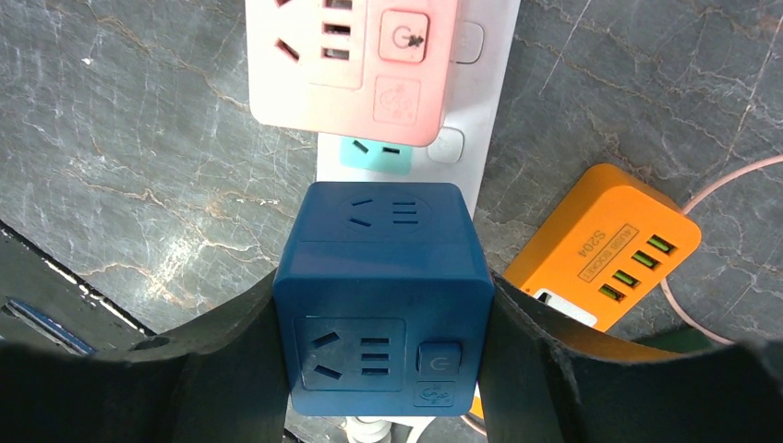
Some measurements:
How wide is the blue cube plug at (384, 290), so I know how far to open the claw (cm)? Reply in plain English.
For the blue cube plug at (384, 290), the width is 5.8 cm.
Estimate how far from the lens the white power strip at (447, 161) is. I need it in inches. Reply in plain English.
The z-distance from the camera to the white power strip at (447, 161) is 7.0 in.
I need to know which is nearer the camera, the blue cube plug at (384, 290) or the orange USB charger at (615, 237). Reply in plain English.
The nearer to the camera, of the blue cube plug at (384, 290) and the orange USB charger at (615, 237), is the blue cube plug.
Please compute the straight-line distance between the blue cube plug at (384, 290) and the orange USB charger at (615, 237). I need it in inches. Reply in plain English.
From the blue cube plug at (384, 290) to the orange USB charger at (615, 237) it is 5.0 in.
